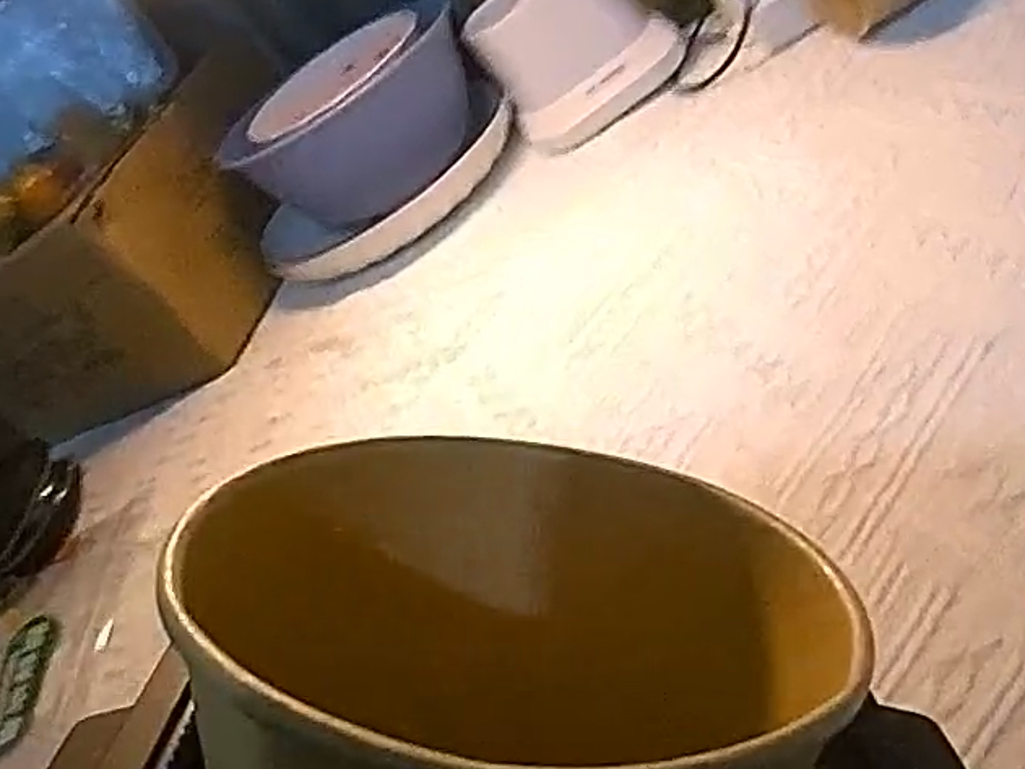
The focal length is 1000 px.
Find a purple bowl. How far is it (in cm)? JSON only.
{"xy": [385, 124], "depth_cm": 52.7}
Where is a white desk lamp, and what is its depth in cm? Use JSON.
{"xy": [566, 36], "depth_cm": 54.8}
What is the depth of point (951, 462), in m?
0.250
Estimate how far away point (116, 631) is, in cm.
42.4
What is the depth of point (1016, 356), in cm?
25.9
